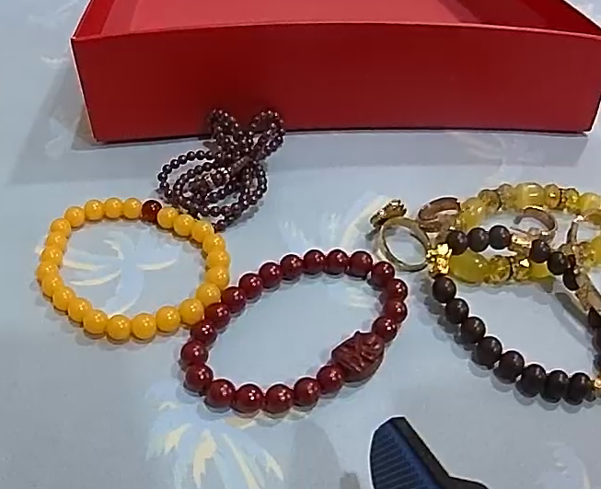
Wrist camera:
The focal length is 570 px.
[request] Give the depth of the surface at [50, 129] relative to the camera. Use centimeters.
[reply] The depth of the surface at [50, 129] is 23.6 cm.
[request] Find the distance between the surface at [50, 129] and the surface at [228, 294]. Use centimeters.
[reply] The surface at [228, 294] lies at a distance from the surface at [50, 129] of about 13.4 cm.
[request] Work out how far the surface at [431, 424] is from the camera's viewpoint. Use centimeters.
[reply] From the lens, the surface at [431, 424] is about 14.4 cm away.
[request] Depth of the surface at [381, 120] from the viewer? Use centimeters.
[reply] From the lens, the surface at [381, 120] is about 23.6 cm away.
[request] In this picture, how far from the camera is the surface at [252, 286]? Use centimeters.
[reply] The range from the camera to the surface at [252, 286] is 17.0 cm.
